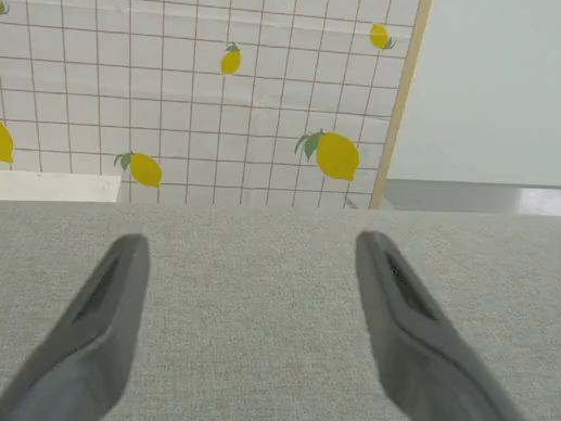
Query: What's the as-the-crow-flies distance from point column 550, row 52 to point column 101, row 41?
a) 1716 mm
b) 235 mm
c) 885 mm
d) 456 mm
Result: c
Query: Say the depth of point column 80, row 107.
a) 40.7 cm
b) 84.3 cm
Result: b
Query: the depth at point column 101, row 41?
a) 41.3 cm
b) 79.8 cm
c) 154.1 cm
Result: b
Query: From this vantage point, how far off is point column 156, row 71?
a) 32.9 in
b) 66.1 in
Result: a
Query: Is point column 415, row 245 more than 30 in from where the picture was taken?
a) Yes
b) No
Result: b
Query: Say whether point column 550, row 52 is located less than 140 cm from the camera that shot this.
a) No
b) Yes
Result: b
